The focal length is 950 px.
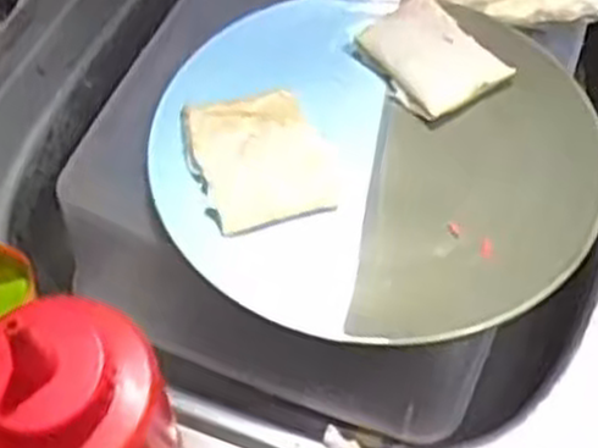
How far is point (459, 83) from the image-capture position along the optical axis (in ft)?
1.925

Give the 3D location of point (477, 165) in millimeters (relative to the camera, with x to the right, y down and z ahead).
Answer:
(106, -35, 565)

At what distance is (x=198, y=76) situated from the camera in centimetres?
57.6

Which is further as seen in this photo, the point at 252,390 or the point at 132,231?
the point at 252,390

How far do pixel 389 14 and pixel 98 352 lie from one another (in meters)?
0.368

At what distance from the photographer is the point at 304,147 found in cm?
55.7

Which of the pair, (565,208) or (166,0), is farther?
(166,0)

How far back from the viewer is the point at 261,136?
556mm

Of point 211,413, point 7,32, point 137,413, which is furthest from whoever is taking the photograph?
point 7,32

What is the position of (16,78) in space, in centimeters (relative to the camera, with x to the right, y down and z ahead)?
(-19.2, -9.9, 65.2)

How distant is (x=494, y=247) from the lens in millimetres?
531

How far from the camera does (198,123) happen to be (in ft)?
1.849

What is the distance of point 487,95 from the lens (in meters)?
0.592

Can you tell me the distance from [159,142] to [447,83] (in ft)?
0.591

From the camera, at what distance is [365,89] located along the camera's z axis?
59.4 centimetres

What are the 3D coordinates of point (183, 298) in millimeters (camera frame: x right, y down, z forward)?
(-70, 45, 583)

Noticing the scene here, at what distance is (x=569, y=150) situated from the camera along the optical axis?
57.0 cm

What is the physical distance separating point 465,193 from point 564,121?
0.083 metres

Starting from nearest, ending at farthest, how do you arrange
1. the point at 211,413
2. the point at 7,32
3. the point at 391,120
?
1. the point at 211,413
2. the point at 391,120
3. the point at 7,32

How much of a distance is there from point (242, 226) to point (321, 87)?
0.112 m

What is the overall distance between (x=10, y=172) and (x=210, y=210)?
167 mm

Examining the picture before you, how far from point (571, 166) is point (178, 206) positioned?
0.764 ft

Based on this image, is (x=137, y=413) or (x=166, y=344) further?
(x=166, y=344)
